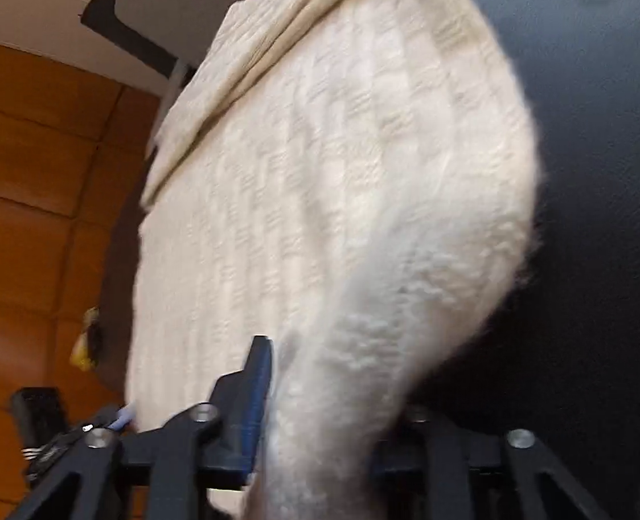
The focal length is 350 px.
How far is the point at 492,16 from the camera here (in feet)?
0.366

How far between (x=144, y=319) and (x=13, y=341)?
1.094 meters

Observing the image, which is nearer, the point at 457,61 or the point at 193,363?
the point at 457,61

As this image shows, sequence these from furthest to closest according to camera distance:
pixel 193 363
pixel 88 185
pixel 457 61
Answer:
pixel 88 185
pixel 193 363
pixel 457 61

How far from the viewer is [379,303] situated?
0.090 meters

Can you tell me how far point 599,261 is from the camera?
0.244 ft

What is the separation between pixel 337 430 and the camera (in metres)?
0.083

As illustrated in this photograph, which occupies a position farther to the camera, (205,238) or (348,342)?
(205,238)

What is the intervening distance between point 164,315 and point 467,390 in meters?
0.257

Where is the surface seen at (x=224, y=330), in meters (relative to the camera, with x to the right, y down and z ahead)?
(-0.054, 0.040, 0.190)

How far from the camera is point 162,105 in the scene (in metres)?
0.981

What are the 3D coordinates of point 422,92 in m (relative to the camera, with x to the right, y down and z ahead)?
(0.039, -0.062, 0.116)

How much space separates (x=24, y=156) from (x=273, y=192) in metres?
1.535

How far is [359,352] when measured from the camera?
8.8 centimetres

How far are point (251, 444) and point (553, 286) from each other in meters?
0.091

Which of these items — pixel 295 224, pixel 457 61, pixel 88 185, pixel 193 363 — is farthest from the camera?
pixel 88 185

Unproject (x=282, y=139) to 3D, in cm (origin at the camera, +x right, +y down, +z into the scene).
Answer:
(-2.1, -6.8, 19.0)

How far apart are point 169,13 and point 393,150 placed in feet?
3.868

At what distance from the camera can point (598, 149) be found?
0.077m

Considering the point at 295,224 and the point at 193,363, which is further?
the point at 193,363

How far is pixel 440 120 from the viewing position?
0.108 metres

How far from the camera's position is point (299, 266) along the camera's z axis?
0.492 feet

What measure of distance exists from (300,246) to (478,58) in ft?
0.351
